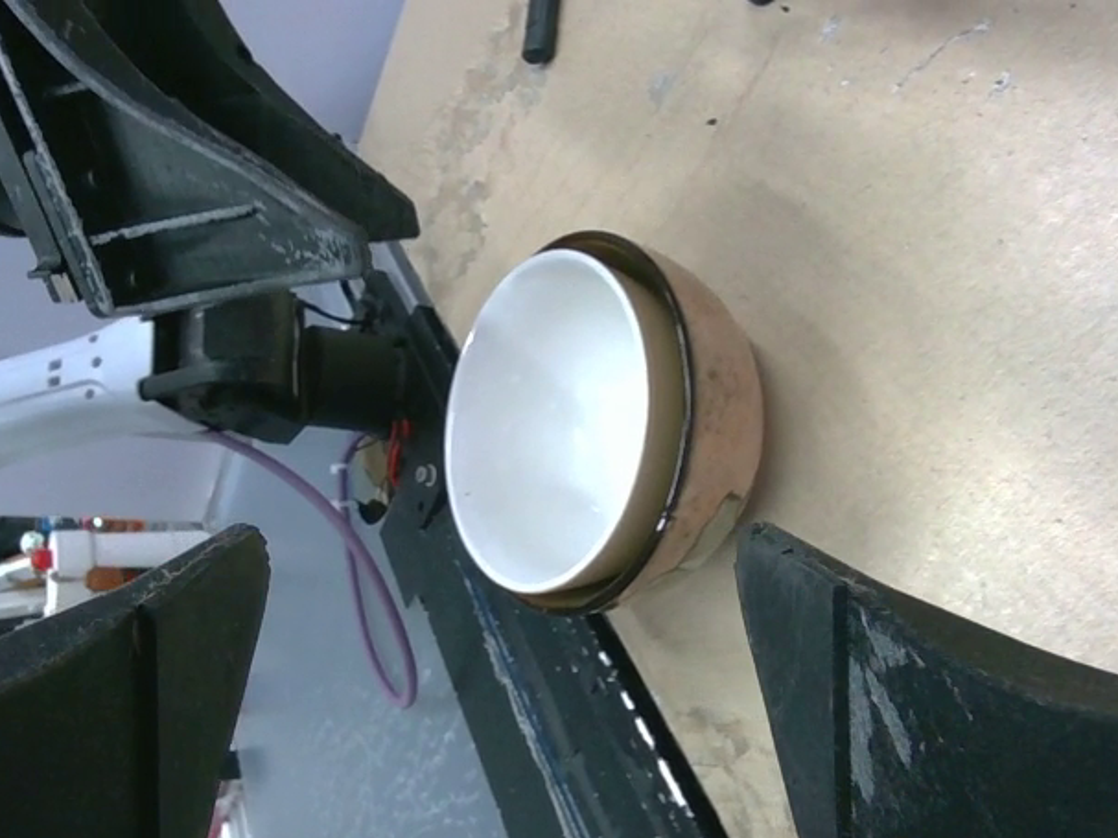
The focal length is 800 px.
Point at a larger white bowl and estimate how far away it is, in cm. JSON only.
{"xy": [568, 382], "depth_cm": 30.4}
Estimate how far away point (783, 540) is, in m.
0.13
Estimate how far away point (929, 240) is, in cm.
23.3
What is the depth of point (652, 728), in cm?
31.1
